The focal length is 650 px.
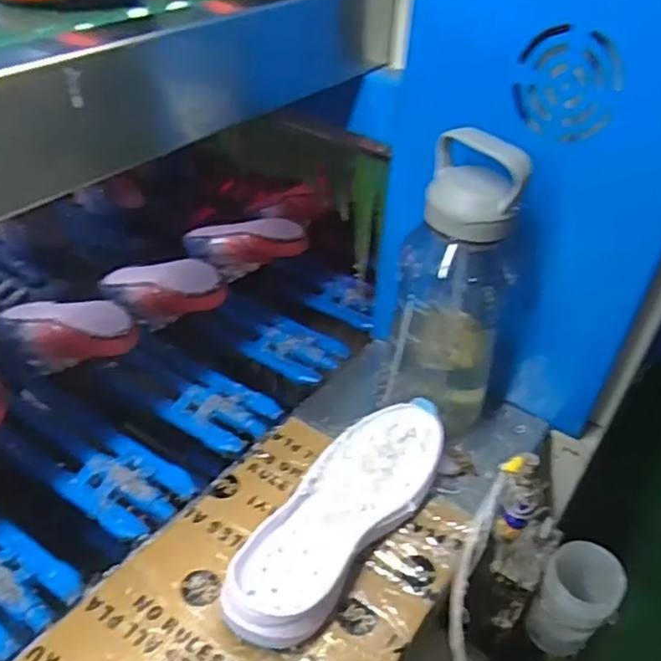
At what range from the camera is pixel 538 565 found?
663 millimetres

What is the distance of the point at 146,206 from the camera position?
3.567 ft

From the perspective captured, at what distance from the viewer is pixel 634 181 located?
1.845 feet

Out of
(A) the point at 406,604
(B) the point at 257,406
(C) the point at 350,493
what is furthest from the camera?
(B) the point at 257,406

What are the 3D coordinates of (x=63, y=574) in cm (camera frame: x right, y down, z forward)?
(-24.8, 22.7, 59.7)

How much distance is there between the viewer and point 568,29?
52.8 cm

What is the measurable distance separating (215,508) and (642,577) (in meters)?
1.639

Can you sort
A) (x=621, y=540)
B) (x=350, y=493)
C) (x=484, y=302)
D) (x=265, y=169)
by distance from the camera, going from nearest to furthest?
(x=350, y=493) < (x=484, y=302) < (x=265, y=169) < (x=621, y=540)

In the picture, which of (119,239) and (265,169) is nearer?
(265,169)

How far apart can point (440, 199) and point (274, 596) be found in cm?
36.3

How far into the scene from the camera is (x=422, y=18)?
0.605 m

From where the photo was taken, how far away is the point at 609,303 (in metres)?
0.619

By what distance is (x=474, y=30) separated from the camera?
0.589 m

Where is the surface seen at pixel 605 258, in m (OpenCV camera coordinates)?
(0.257, -0.067, 0.604)

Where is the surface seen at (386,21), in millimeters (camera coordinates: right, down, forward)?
(56, -303, 666)

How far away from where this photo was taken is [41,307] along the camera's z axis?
0.779 m

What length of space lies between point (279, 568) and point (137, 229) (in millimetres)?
683

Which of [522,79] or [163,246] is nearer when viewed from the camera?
[522,79]

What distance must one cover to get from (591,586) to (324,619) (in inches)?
12.69

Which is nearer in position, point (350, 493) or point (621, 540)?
point (350, 493)

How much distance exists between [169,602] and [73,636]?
0.076m

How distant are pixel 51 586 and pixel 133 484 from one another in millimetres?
120

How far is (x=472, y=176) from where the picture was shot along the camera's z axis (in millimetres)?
555
